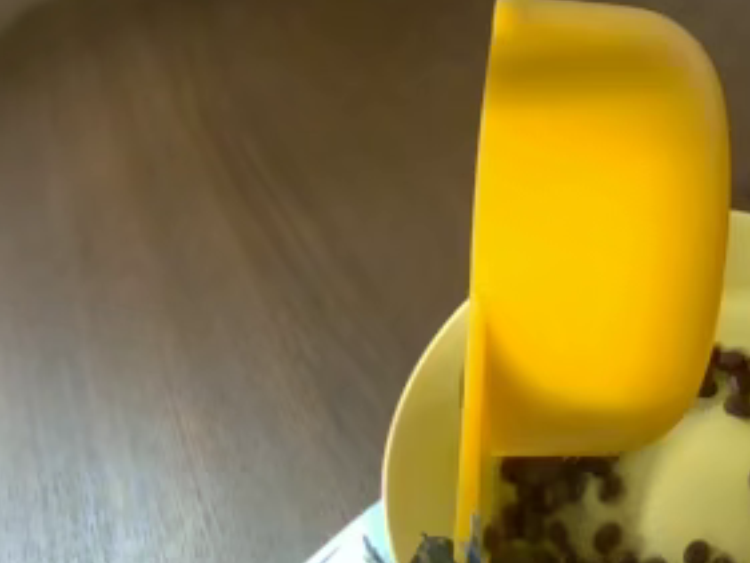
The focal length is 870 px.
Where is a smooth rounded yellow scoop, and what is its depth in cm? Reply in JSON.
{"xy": [601, 193], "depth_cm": 10.3}
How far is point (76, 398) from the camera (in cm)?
41.5
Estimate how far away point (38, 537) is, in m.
0.37
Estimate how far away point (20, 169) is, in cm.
60.4
